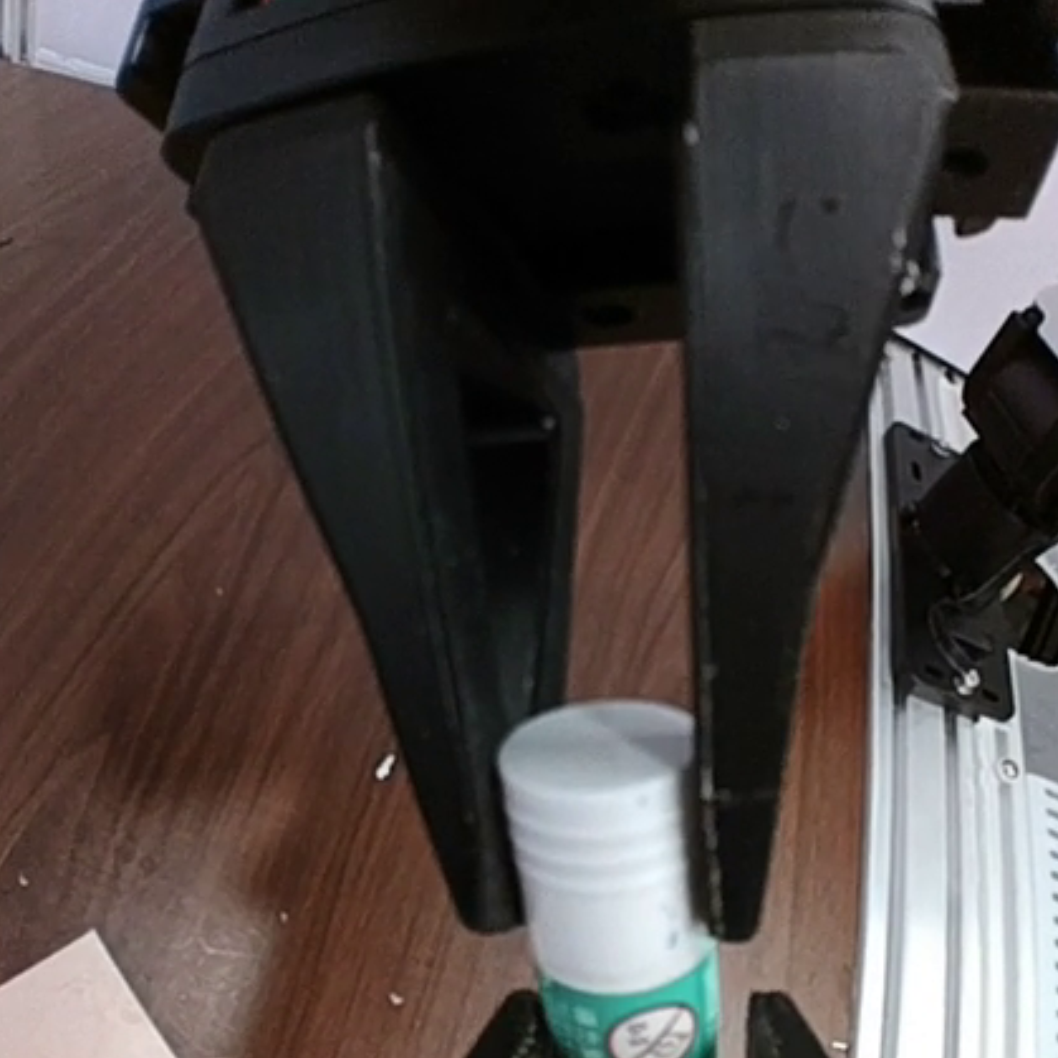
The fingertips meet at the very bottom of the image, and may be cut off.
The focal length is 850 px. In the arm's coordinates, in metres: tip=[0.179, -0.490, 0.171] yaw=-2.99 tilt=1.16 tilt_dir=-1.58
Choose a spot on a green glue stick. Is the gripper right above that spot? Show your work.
Green glue stick: pixel (594, 776)
Spot straight below the gripper: (649, 1029)
Error right in the picture ≈ -0.019 m
Error up in the picture ≈ 0.013 m
Picture right, in the arm's axes = (cos(yaw), sin(yaw)) = (cos(-2.99), sin(-2.99)) = (-0.989, -0.151)
Picture up, in the arm's axes = (-sin(yaw), cos(yaw)) = (0.151, -0.989)
Move = error right × picture right + error up × picture up = -0.019 × (-0.989, -0.151) + 0.013 × (0.151, -0.989) = (0.021, -0.010) m
Goal = tip + move = (0.179, -0.490) + (0.021, -0.010) = (0.200, -0.500) m
Length of the move = √(0.021² + (-0.010)²) = 0.023 m
Lined up (within 0.02 m)? 0.023 ≥ 0.02, so no
